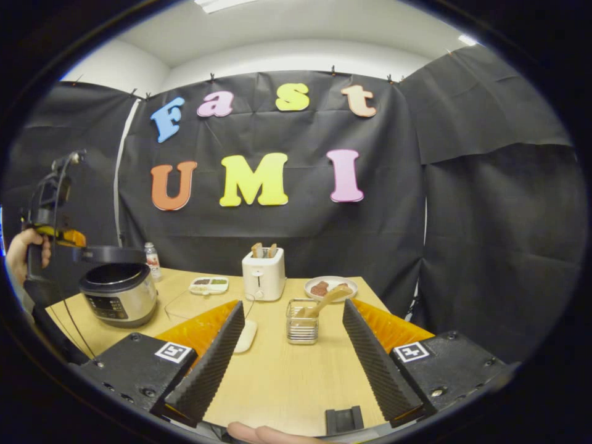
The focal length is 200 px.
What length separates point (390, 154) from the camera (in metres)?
0.93

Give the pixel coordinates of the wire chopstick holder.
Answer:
[301,321]

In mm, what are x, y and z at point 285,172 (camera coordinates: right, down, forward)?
(-50, -279, 964)

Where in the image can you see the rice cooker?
[118,289]

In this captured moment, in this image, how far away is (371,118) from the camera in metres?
0.94

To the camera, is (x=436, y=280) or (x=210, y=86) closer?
(x=436, y=280)

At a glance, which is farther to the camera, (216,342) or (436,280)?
(436,280)

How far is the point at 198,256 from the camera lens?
929 mm

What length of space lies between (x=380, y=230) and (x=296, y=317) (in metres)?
0.70

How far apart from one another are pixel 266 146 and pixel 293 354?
101.8 centimetres

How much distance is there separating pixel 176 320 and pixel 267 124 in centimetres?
109.6

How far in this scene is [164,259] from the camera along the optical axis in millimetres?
878

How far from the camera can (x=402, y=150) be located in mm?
917

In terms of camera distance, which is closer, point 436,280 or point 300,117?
point 436,280

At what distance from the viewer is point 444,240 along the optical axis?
30.73 inches

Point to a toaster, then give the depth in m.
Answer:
(264, 272), 0.614 m

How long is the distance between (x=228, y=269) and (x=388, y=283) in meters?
0.85

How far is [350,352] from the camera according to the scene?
34.4 centimetres

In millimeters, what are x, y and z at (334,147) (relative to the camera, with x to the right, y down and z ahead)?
(202, -439, 954)

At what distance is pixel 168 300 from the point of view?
0.55m

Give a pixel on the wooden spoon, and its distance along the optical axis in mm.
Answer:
[329,296], 380 mm
